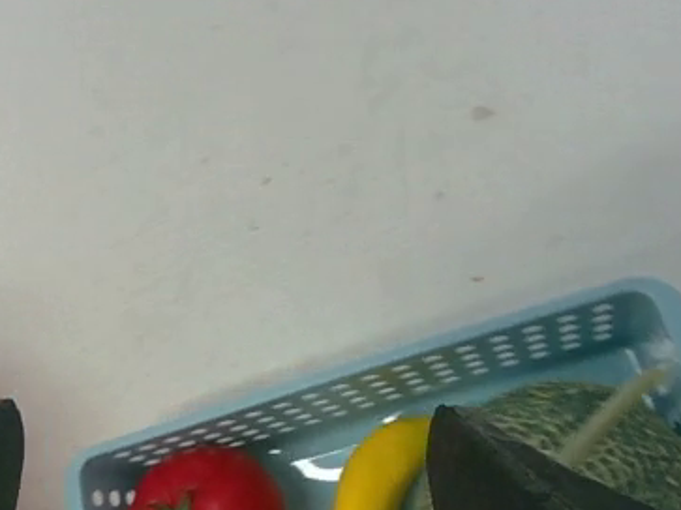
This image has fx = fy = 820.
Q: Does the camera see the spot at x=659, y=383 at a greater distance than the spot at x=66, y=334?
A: no
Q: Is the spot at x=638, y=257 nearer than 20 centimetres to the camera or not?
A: no
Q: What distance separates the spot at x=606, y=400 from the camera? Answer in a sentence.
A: The estimated depth of the spot at x=606, y=400 from the camera is 34.0 centimetres.
